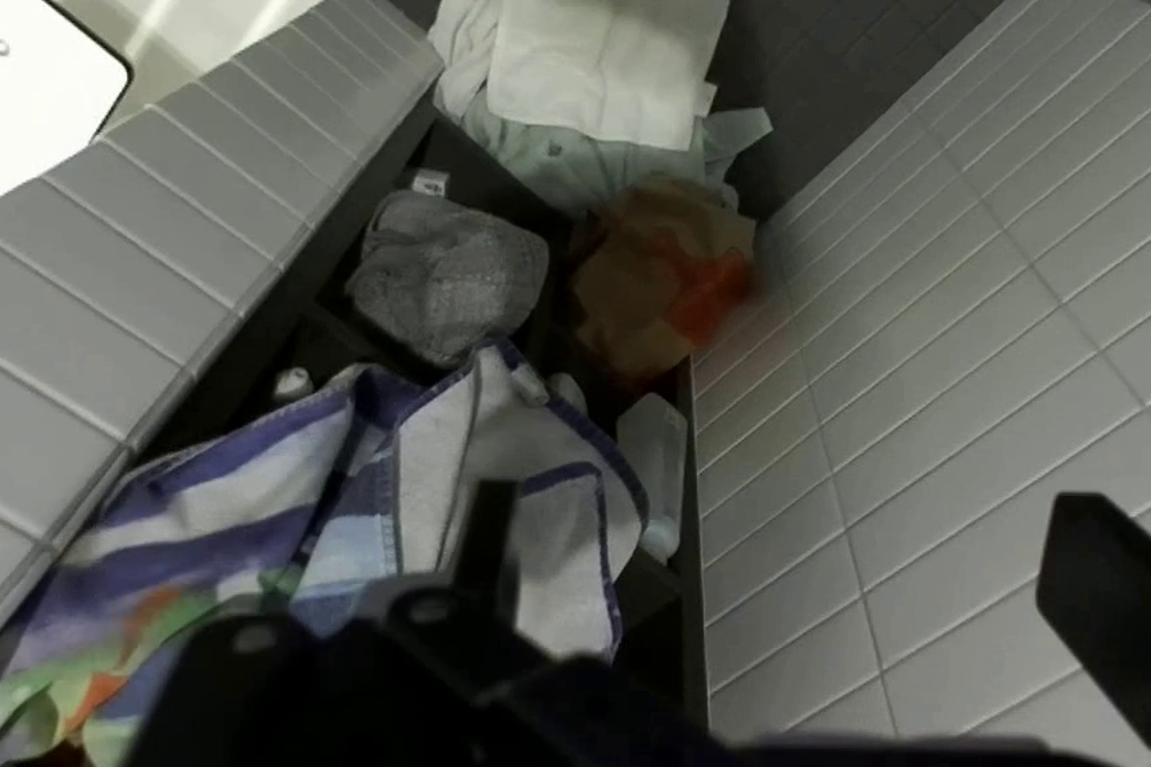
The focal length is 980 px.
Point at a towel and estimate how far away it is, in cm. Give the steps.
Location: (616, 7)
Edge pixels: (501, 14), (712, 50)
Size in the image = √((712 - 501)² + (50 - 14)²) = 214 px
Physical size ≈ 27.8 cm
Distance = focal length · physical size / size in the image = 980 · 27.8 / 214 = 127.3 cm
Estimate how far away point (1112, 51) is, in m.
0.988
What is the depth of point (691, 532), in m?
1.020
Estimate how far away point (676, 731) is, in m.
0.088
